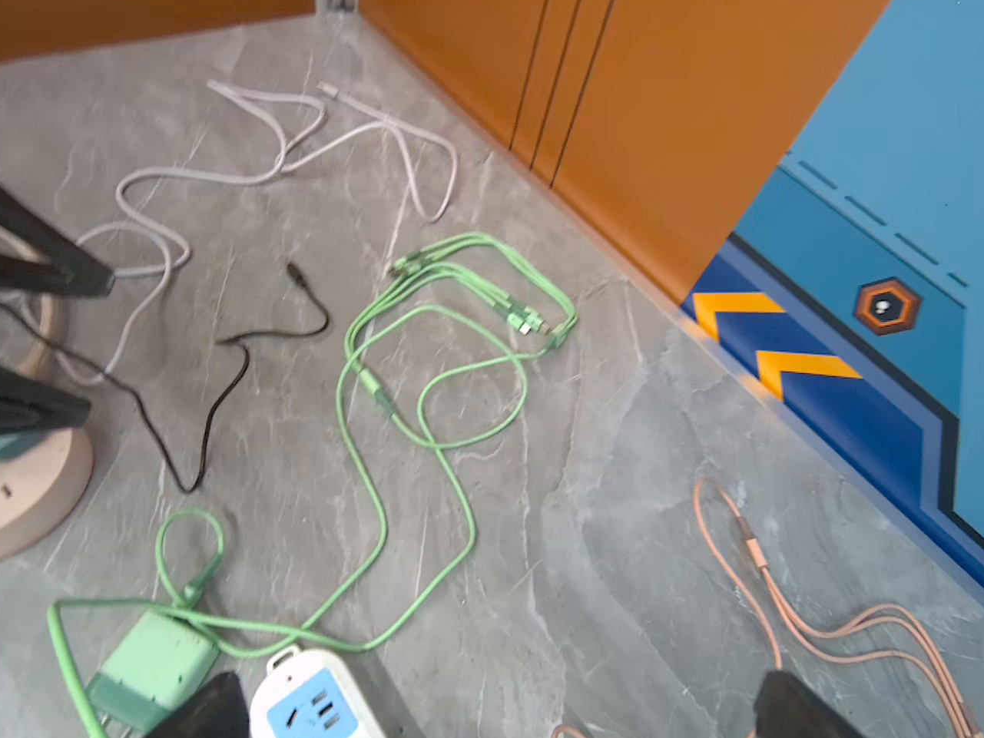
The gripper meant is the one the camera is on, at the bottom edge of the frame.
With respect to the fingers, the white power strip seen at <308, 721> is located on the left.
From the viewpoint of this photo, the white power strip seen at <308, 721> is 26.2 cm away.
